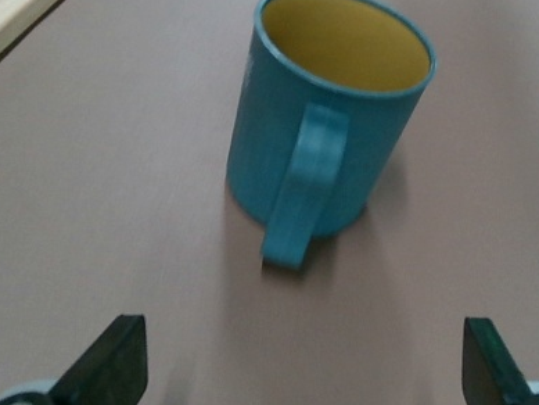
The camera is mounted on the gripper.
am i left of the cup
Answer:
yes
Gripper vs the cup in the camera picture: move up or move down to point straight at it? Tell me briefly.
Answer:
Up, toward the cup.
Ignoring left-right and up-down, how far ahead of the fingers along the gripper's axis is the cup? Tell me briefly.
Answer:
Something like 5.1 cm.
